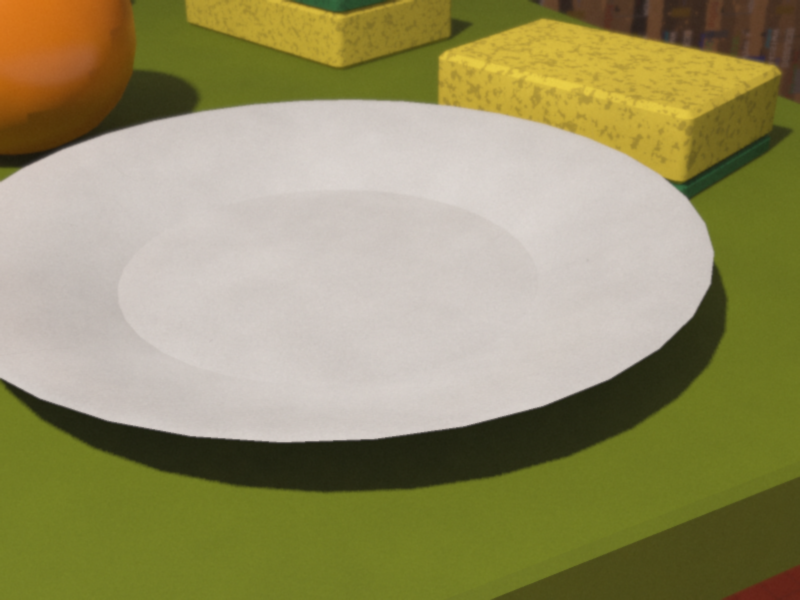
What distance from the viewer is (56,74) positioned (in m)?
0.34

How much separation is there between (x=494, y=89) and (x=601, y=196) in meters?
0.08

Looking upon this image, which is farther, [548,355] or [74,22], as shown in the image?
[74,22]

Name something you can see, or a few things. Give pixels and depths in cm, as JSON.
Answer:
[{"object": "plate", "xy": [337, 270], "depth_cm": 28.9}]

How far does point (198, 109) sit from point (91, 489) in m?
0.23

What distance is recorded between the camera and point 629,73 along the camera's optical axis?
1.164 feet

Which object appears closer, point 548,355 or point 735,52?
point 548,355

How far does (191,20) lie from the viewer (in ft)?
1.70

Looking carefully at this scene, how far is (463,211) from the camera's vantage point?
12.67 inches

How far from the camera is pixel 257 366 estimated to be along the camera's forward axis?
0.811 feet

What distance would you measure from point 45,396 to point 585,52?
23.5 cm

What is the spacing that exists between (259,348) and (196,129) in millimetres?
118

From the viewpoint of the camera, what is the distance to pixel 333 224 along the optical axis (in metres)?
0.31

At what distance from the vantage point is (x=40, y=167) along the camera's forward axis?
314 millimetres

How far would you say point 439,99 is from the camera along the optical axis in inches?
15.11

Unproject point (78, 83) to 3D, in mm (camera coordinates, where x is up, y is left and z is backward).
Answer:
(68, 101, -345)

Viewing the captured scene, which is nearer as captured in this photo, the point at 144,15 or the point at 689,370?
the point at 689,370

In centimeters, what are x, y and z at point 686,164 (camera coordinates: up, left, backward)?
(4.1, -8.6, -32.9)
